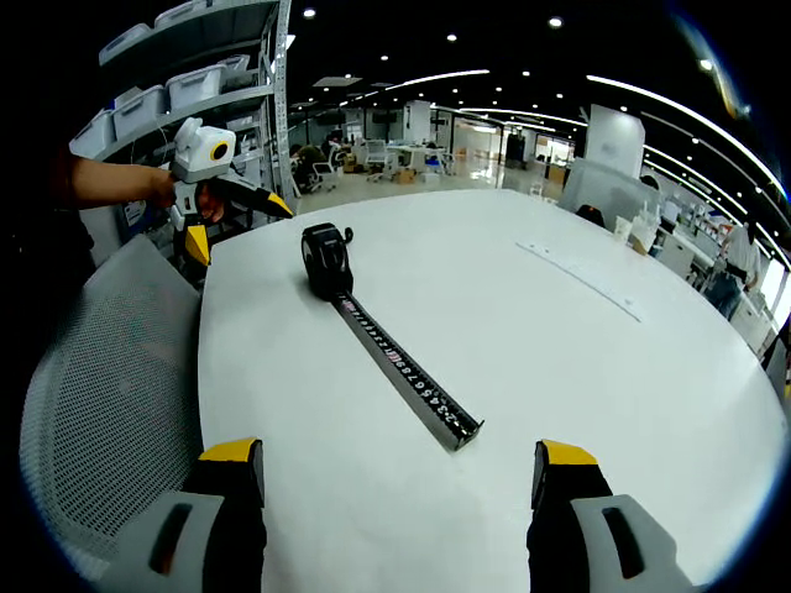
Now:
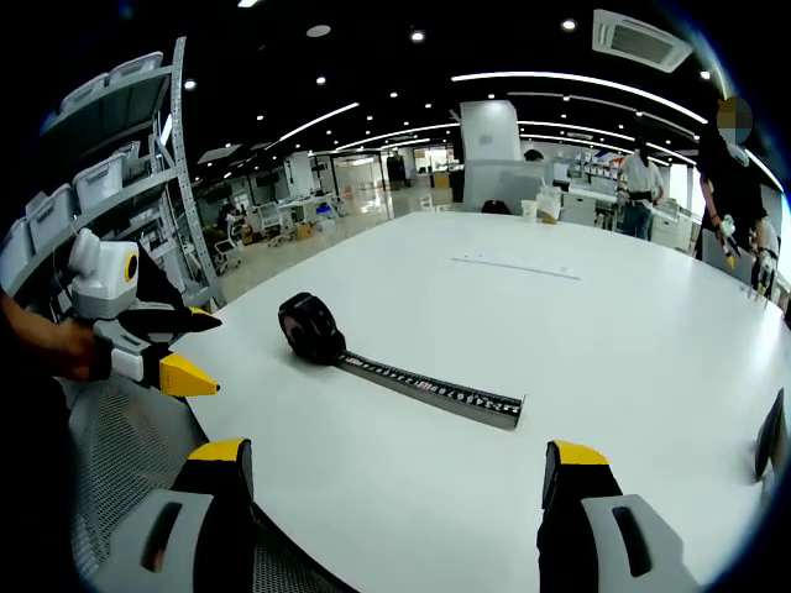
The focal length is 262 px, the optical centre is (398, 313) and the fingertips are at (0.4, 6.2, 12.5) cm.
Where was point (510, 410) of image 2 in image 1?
[459, 429]
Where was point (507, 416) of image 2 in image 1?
[451, 434]
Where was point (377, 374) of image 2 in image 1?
[360, 326]
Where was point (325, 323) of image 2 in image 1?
[332, 256]
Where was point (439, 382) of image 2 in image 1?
[409, 359]
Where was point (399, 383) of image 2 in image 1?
[374, 343]
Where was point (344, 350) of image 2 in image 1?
[348, 291]
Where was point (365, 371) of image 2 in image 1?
[352, 318]
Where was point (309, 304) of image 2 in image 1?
[326, 234]
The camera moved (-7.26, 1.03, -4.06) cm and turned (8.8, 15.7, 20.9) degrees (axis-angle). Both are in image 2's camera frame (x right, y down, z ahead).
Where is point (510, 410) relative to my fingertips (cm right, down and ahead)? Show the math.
Match in image 1: (459, 429)
Lens distortion: too large to triangulate
Depth ≈ 21.3 cm
Right of the camera ≈ 10.2 cm
Down from the camera ≈ 8.9 cm
Offset = (right, down, depth) - fingertips = (10.2, 8.9, 21.3) - (0.4, 6.2, 12.5) = (9.8, 2.7, 8.8) cm
Is that point where the fingertips would close? no
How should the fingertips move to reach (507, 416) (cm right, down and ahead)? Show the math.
Match in image 1: (451, 434)
Lens distortion: too large to triangulate
Depth ≈ 21.0 cm
Right of the camera ≈ 9.8 cm
Down from the camera ≈ 9.3 cm
Offset = (right, down, depth) - fingertips = (9.8, 9.3, 21.0) - (0.4, 6.2, 12.5) = (9.4, 3.1, 8.5) cm
Is that point where the fingertips would close? no
